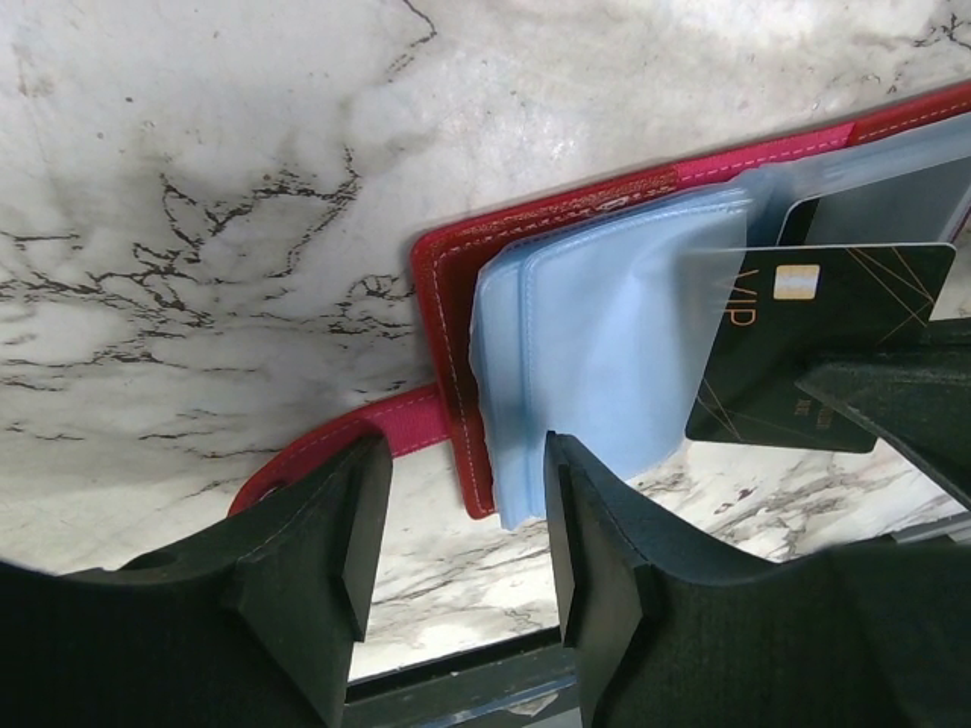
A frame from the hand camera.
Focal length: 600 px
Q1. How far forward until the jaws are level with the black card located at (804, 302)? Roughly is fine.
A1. About 2 centimetres.

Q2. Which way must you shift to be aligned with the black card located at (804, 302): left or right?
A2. Right.

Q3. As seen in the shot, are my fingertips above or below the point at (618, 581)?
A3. Above.

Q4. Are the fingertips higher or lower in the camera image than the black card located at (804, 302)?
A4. Lower.

